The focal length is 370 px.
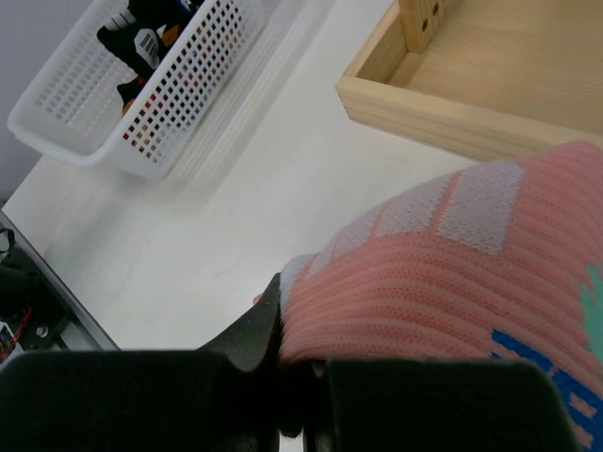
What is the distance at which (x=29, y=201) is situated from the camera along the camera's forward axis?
59.7 centimetres

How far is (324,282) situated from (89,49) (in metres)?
0.62

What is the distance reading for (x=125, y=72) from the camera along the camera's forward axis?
0.58 meters

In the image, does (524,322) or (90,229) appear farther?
(90,229)

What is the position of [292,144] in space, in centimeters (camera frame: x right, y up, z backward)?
(-1.0, 9.3, -40.8)

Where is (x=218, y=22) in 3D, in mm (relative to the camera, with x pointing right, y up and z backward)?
(-100, 247, -437)

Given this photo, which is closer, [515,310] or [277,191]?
[515,310]

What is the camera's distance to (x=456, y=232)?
2.89 inches

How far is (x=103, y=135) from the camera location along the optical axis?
0.57m

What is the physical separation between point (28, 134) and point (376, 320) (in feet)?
1.77

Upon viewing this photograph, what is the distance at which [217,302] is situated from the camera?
36.6 centimetres

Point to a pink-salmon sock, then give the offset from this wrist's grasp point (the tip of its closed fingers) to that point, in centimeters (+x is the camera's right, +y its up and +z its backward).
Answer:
(452, 273), offset (3.2, 1.2, 8.0)

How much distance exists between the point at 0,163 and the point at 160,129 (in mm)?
449

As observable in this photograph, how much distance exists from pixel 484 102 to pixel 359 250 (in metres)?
0.31

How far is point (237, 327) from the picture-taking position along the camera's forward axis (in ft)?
0.29

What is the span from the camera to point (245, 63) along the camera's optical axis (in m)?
0.50

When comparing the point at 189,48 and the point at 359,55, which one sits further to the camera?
the point at 189,48

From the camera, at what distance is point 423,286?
0.226 feet
